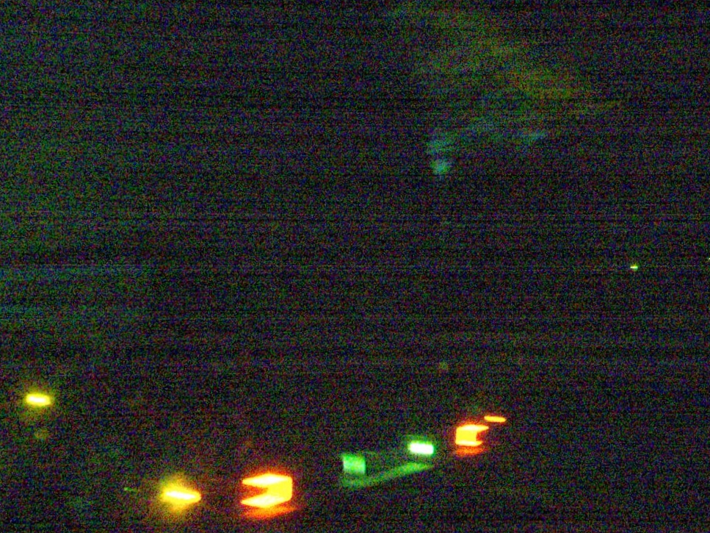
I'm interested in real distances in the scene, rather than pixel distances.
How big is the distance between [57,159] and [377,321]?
204cm

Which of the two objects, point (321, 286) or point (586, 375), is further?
point (586, 375)

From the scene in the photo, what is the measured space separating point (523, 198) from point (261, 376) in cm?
2290

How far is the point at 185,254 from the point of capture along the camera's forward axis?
14.1 feet

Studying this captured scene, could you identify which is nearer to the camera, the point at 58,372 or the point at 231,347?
the point at 231,347

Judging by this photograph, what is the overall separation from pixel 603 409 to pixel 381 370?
23.8ft

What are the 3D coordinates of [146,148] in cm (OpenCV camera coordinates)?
(-101, -57, 390)

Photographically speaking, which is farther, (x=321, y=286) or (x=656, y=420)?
(x=656, y=420)

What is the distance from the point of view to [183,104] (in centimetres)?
370

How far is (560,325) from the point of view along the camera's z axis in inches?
527

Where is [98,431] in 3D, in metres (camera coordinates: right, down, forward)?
(-1.27, 0.81, 3.95)

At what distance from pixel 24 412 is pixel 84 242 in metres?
0.96

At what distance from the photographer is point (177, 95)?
145 inches

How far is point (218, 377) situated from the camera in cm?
346

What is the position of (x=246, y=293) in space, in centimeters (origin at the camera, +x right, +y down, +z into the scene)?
(-48, 12, 343)

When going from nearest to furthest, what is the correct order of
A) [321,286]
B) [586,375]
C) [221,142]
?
[321,286]
[221,142]
[586,375]

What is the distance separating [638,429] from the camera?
8343 mm

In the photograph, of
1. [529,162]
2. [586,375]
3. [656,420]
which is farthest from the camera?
[529,162]

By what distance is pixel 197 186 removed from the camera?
4.02 meters

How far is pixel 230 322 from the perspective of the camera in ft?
10.8

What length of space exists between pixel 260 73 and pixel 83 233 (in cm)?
160

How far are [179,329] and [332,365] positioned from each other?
0.78m

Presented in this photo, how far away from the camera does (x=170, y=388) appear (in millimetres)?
3944
